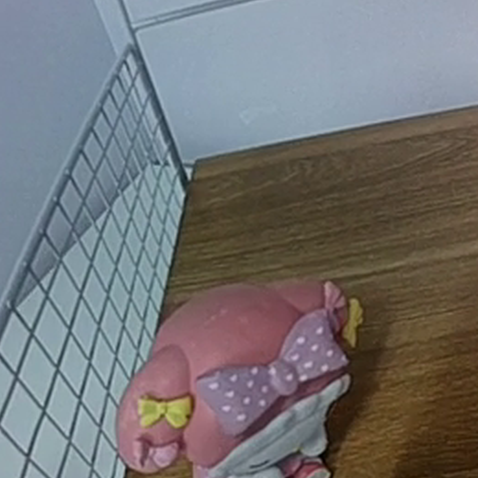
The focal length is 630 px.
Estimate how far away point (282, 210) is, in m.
0.242
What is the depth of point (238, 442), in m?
0.117
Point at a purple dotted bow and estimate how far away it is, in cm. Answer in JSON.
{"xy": [238, 392], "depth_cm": 11.3}
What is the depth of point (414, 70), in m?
0.571
